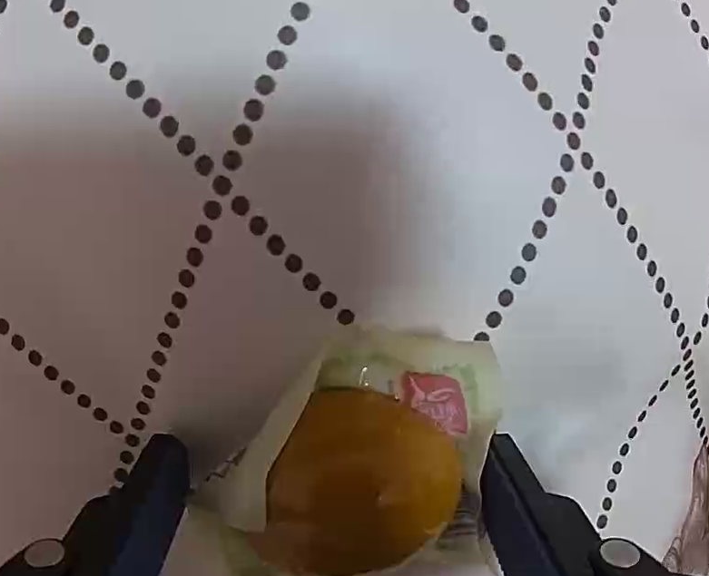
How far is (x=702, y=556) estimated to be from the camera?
148 mm

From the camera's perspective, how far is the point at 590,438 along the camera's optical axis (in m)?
0.130

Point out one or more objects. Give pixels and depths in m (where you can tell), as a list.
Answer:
- wrapped bun (365,479): 0.090 m
- table (323,42)

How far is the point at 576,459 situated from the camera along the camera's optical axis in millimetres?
129

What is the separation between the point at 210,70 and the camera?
0.310ft

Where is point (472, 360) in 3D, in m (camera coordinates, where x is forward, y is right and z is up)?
(0.116, 0.025, -0.015)

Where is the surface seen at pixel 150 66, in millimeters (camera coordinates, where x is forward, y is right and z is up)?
(91, -37, 41)

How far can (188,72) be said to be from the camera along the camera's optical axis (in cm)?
9.3

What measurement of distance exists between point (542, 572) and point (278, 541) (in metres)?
0.046

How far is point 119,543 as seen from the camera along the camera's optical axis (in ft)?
0.231

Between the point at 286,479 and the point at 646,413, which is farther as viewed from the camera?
the point at 646,413

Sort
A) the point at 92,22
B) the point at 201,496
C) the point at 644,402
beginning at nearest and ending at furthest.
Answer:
1. the point at 92,22
2. the point at 201,496
3. the point at 644,402

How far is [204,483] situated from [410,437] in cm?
4.6

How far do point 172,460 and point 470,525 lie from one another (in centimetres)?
6.4

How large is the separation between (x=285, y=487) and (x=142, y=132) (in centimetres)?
6.8

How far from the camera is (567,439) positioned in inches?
5.08

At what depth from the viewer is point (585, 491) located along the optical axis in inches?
5.14

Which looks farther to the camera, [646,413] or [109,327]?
[646,413]
